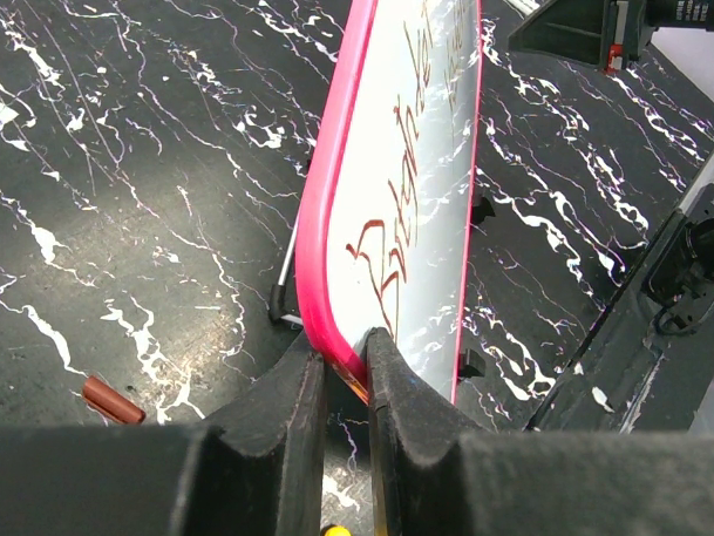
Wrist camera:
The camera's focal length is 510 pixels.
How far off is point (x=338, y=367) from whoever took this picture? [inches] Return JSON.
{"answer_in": 4.8}
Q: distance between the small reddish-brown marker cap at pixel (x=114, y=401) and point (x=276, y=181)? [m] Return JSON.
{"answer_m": 0.205}
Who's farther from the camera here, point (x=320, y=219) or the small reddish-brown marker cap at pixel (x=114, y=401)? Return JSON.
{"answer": "small reddish-brown marker cap at pixel (x=114, y=401)"}
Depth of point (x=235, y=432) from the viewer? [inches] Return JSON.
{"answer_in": 2.9}
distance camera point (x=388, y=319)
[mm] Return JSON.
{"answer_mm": 165}
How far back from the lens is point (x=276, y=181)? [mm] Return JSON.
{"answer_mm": 417}
